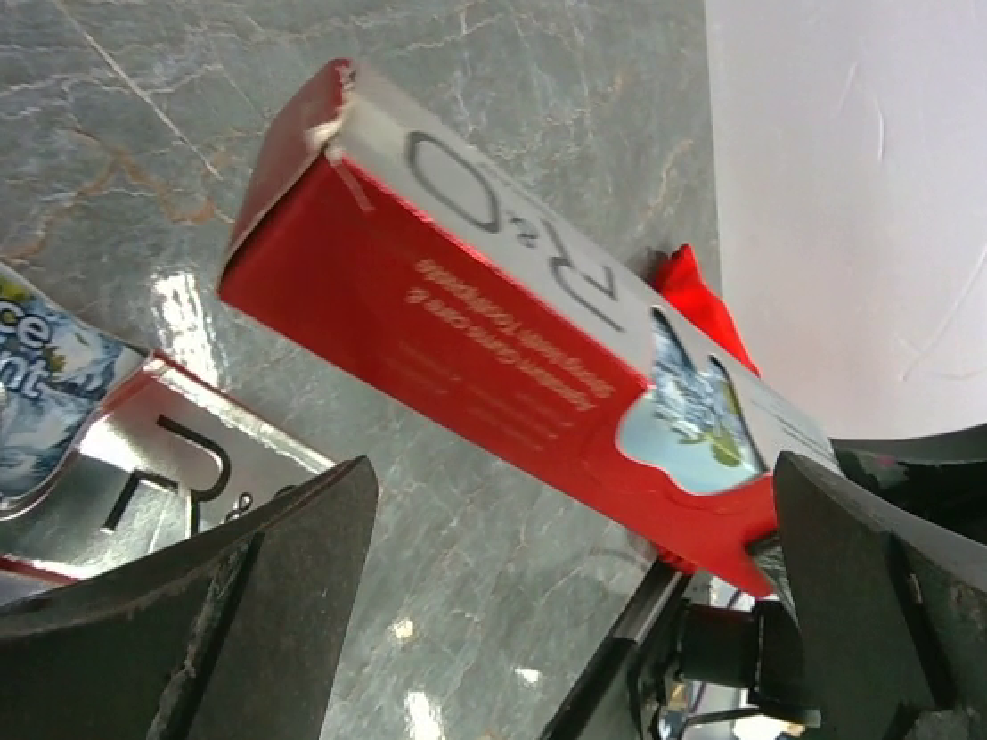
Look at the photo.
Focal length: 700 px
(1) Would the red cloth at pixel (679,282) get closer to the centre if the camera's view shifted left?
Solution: no
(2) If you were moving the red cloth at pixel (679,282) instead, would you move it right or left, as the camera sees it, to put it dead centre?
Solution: left
